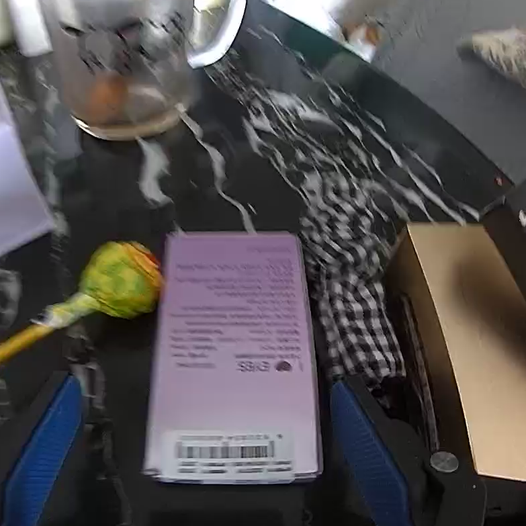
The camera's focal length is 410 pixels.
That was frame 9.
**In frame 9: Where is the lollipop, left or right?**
left

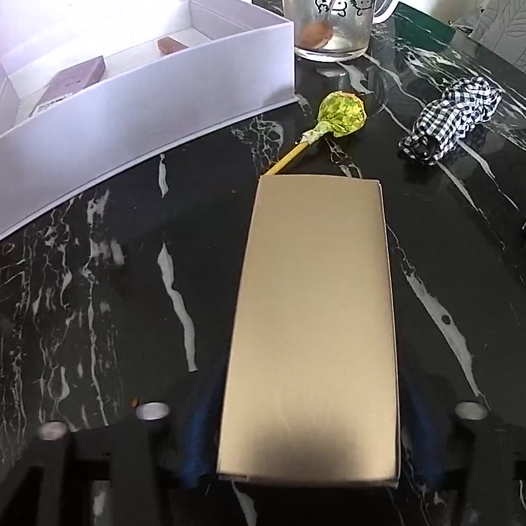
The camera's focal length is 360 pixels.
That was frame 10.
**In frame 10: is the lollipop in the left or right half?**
right

